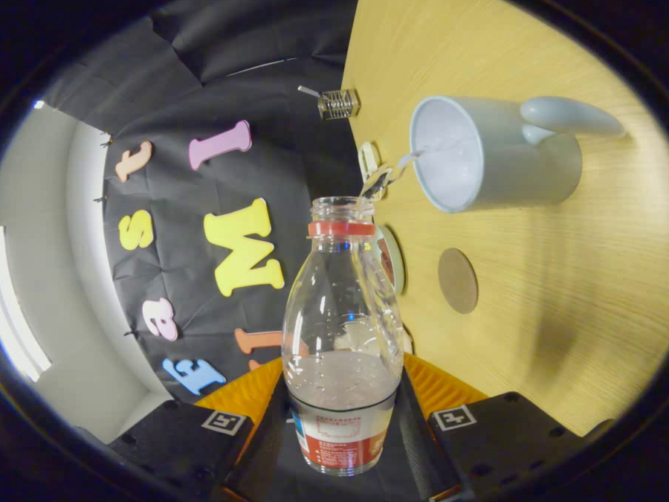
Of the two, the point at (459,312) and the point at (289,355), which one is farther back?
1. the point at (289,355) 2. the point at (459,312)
2
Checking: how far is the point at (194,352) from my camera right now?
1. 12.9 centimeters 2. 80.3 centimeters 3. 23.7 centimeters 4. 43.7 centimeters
2
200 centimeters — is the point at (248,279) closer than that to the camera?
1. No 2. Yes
2
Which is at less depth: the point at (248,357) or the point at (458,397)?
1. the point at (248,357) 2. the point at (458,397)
2
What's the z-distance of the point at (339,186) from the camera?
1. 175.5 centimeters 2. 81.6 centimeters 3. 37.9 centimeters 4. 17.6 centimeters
2
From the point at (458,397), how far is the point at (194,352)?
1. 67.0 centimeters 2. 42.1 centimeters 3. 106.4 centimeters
3
